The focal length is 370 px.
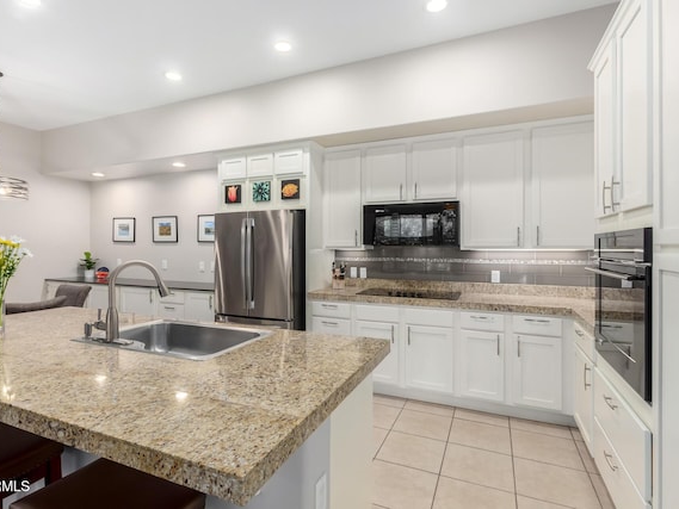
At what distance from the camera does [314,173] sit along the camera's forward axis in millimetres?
3642

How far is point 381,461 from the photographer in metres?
2.37

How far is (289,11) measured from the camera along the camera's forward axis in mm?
2544

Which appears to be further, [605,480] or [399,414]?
[399,414]

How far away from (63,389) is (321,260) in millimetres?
2881

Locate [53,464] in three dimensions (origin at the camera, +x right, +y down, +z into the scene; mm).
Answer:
(-1095, 803, 1375)

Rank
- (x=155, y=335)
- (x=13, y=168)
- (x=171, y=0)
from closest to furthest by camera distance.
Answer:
1. (x=155, y=335)
2. (x=171, y=0)
3. (x=13, y=168)

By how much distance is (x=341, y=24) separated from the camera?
8.90 ft

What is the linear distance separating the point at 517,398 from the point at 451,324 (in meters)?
0.73

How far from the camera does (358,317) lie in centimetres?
341

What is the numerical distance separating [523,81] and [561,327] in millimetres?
1835

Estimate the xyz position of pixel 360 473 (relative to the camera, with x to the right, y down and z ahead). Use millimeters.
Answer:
(86, 895, 1509)

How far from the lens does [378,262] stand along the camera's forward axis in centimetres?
394

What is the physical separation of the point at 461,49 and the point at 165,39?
232 centimetres

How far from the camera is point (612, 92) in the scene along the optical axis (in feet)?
6.21

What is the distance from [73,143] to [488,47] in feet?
16.4

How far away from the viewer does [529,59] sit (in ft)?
9.01

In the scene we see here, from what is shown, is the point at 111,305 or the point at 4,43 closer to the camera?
the point at 111,305

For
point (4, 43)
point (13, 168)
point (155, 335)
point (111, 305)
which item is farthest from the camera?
point (13, 168)

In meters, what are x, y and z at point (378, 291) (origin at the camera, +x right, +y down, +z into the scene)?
(0.39, 0.37, 3.72)

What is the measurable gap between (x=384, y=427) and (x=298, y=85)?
3076mm

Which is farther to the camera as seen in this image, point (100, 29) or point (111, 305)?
point (100, 29)

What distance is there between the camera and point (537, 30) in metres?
2.72
